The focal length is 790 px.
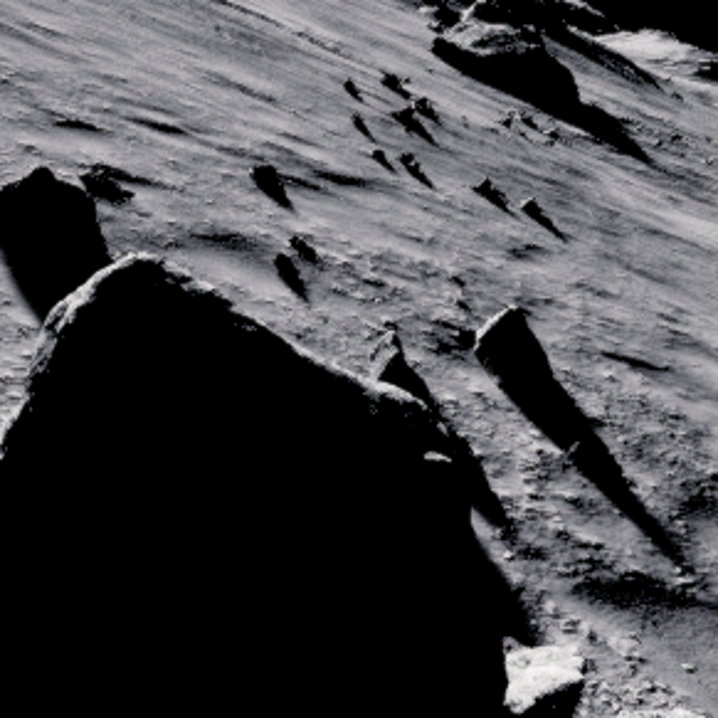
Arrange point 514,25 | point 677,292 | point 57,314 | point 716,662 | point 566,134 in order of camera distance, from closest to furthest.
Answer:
point 57,314
point 716,662
point 677,292
point 566,134
point 514,25

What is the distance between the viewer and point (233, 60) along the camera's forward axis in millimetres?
13253

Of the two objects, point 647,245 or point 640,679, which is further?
point 647,245

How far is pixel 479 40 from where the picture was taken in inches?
1310

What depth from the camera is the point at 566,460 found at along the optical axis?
553cm

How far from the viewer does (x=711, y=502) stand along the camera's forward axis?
19.5 ft

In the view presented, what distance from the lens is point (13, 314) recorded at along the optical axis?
4.19m

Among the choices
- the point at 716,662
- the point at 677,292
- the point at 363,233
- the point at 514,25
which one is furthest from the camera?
the point at 514,25

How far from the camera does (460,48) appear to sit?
105 feet

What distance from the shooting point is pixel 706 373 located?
8.80m

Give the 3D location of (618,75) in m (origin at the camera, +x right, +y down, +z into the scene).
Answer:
(20.38, -22.39, 68.80)

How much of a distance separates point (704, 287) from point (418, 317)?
7.70 m

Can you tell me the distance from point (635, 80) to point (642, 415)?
7412 centimetres

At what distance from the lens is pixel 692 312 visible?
11018mm

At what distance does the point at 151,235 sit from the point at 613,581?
3937 millimetres

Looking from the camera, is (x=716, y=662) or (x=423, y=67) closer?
(x=716, y=662)

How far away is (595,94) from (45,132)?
41359 millimetres

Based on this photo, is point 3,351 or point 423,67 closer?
point 3,351

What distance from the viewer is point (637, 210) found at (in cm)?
1707

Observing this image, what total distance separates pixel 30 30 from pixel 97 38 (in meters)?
1.23

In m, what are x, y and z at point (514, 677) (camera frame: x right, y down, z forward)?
(0.60, 1.26, 3.06)

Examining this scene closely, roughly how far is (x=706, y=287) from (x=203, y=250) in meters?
9.35

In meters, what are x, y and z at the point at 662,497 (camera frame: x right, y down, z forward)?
(2.08, 0.99, 5.66)
